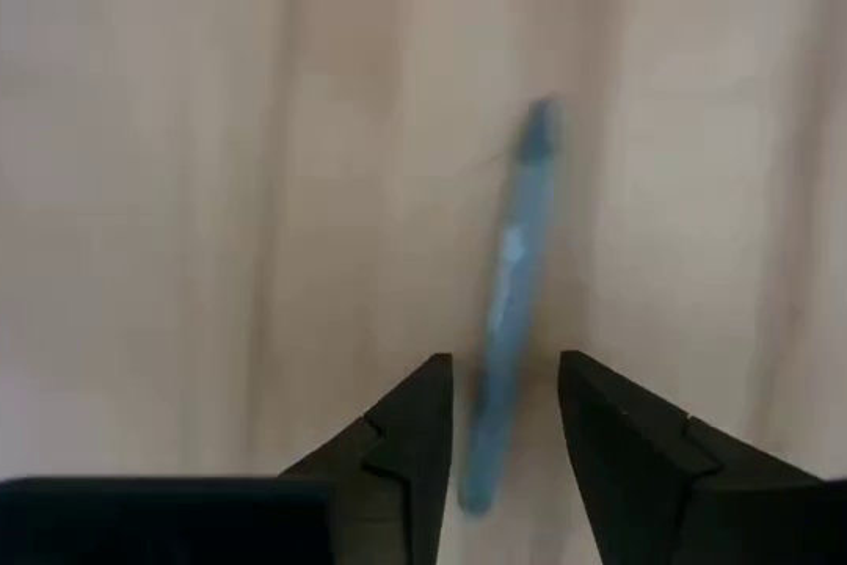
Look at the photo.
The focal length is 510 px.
What would the slim grey crayon seen at (512, 298) measure tip to tip? Use millimetres. Number only.
91
Estimate the real-world distance between the wooden counter seen at (141, 236) and the slim grey crayon seen at (512, 298). Use millimetres. Number only.
81
